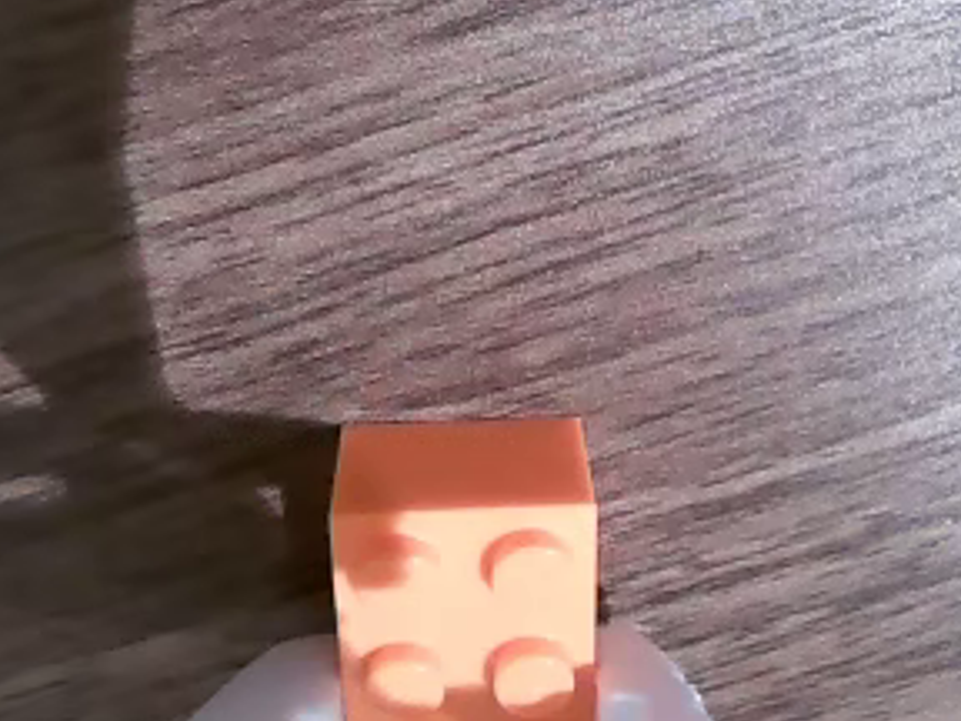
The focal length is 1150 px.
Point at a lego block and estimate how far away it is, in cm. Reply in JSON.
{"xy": [458, 522], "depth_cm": 7.5}
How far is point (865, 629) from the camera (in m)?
0.090
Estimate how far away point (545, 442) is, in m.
0.080
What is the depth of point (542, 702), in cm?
7.9
